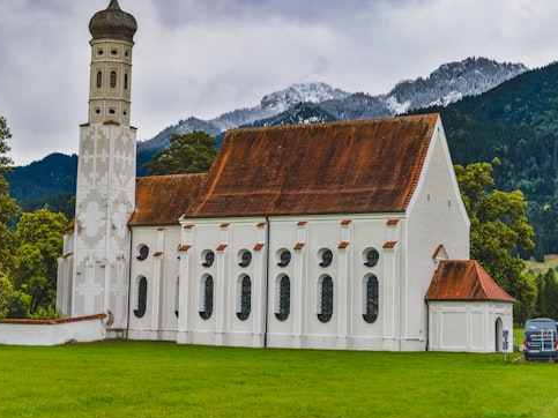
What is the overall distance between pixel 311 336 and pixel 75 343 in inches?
573

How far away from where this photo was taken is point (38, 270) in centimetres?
7967

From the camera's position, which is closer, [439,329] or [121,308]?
[439,329]

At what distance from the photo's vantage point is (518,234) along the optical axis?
68859 mm

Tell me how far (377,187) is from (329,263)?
17.7 feet

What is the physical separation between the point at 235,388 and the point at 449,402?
6.70 m

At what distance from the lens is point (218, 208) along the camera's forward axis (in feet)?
214

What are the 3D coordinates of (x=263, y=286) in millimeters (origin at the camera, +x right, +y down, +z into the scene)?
(-914, 4796, 62532)

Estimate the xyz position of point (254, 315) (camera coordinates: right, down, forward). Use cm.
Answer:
(-148, 656, 6246)

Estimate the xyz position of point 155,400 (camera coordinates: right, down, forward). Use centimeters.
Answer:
(-309, 478, 2555)

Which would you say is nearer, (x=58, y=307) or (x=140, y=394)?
(x=140, y=394)

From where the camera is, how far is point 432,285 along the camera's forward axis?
58.7m

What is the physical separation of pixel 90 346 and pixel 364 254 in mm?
16749

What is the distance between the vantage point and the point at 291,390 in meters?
29.0

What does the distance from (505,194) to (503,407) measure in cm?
4769

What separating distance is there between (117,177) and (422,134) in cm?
2163

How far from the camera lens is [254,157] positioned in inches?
2638

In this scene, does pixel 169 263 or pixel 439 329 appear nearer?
pixel 439 329

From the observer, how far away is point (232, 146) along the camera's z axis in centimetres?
6890

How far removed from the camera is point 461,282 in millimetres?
58018

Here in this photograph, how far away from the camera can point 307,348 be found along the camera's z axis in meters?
59.9

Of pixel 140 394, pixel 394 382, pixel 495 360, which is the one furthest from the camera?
pixel 495 360

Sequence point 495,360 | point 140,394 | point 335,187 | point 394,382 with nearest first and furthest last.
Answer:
point 140,394 → point 394,382 → point 495,360 → point 335,187
